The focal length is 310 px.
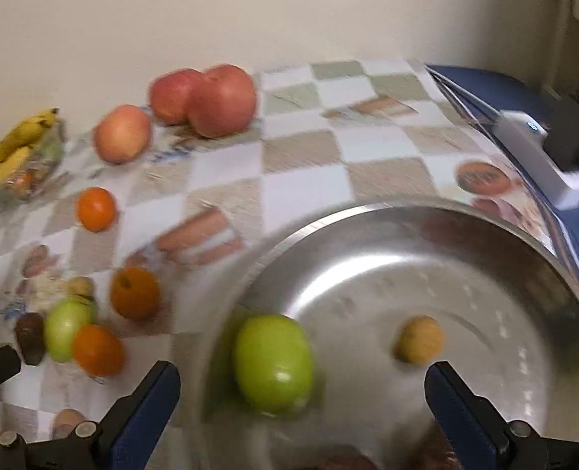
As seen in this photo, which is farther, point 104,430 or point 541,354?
point 541,354

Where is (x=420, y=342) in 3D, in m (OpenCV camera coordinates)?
(0.067, 0.054, 0.141)

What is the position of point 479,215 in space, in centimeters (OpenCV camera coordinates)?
(11.9, -1.6, 17.0)

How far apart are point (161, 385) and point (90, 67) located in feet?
1.658

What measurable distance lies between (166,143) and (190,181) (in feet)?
0.357

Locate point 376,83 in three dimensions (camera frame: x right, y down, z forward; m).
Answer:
(0.106, -0.195, 0.348)

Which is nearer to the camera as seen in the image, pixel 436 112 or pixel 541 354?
pixel 541 354

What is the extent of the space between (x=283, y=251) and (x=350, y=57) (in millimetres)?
370

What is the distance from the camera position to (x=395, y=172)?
0.765 feet

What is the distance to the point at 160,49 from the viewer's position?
37.1cm

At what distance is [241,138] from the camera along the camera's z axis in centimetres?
30.7

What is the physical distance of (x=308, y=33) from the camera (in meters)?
0.375

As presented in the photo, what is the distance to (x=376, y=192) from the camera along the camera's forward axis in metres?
0.225

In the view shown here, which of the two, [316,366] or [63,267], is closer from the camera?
[316,366]

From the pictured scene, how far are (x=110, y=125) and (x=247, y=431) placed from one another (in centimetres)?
33.0

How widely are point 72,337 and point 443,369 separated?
0.719 ft

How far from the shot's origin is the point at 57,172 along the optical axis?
1.245 ft

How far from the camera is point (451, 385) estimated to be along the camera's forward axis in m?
0.078

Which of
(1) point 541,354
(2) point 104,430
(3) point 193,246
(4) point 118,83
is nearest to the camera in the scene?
(2) point 104,430

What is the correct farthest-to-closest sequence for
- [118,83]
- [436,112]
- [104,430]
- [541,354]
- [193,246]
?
[118,83] → [436,112] → [193,246] → [541,354] → [104,430]

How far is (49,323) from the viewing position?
16.7 centimetres

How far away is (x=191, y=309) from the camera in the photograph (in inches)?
7.73

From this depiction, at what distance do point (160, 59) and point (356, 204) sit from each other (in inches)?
15.46
